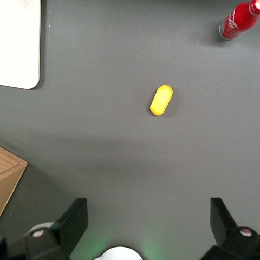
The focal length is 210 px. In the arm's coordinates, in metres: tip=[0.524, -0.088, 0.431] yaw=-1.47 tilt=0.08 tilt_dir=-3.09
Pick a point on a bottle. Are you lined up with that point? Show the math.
Bottle: at (240, 20)
Where the gripper would land: (157, 116)
Error right in the image ~ 0.171 m
Error up in the image ~ 0.208 m
Image right, in the arm's axes = (cos(yaw), sin(yaw)) = (cos(-1.47), sin(-1.47)) = (0.101, -0.995)
Image up, in the arm's axes = (-sin(yaw), cos(yaw)) = (0.995, 0.101)
Move = error right * image right + error up * image up = 0.171 * (0.101, -0.995) + 0.208 * (0.995, 0.101) = (0.224, -0.149) m
Target = tip + move = (0.524, -0.088) + (0.224, -0.149) = (0.748, -0.237) m
Distance to move = sqrt(0.224**2 + (-0.149)**2) = 0.269 m
Lined up (within 0.02 m)? 0.269 >= 0.02, so no
